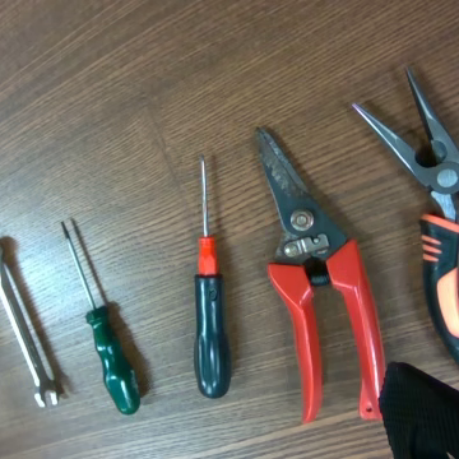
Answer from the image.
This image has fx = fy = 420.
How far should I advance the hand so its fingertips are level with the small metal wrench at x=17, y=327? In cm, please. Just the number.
17.3

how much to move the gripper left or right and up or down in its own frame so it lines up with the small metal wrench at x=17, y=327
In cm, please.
left 12.0, down 12.1

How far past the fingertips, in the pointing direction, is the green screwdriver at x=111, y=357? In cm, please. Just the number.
14.1

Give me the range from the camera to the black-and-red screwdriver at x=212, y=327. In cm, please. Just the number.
24.6

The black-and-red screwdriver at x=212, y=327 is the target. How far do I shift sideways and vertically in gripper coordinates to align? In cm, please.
right 1.9, down 8.4

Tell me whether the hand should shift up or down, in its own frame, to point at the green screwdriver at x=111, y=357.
down

